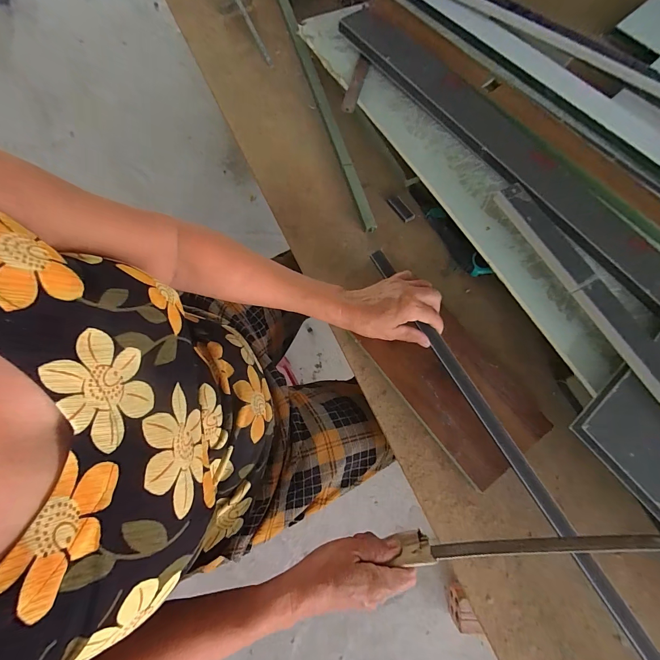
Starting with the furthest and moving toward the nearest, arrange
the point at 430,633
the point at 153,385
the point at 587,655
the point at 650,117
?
the point at 430,633 > the point at 650,117 > the point at 587,655 > the point at 153,385

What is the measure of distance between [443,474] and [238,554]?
0.266m

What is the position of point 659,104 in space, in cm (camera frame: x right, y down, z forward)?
(49.2, -33.7, 47.7)

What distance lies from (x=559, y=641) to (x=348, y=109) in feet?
2.356

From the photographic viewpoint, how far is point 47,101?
127.2cm

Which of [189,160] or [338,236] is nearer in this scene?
[338,236]

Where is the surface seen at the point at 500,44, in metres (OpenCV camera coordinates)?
(0.274, -0.459, 0.513)

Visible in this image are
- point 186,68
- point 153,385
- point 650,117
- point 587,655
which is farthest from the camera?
point 186,68

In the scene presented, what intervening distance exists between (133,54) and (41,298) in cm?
154.3

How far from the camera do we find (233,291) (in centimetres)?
37.4

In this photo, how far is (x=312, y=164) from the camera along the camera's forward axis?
531mm

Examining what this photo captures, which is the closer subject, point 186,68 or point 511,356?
point 511,356

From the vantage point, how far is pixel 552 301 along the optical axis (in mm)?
408

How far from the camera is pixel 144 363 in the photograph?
0.770 feet

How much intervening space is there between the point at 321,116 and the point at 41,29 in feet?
5.092

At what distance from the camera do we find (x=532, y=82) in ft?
1.654

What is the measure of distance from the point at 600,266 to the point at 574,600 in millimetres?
402

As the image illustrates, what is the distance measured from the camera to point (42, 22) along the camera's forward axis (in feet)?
4.120

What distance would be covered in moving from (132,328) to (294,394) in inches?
10.88

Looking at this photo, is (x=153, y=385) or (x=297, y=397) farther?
(x=297, y=397)

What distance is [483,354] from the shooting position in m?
0.439

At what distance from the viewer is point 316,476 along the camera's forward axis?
0.417 meters

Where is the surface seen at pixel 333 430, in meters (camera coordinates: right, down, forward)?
(0.005, 0.138, 0.438)
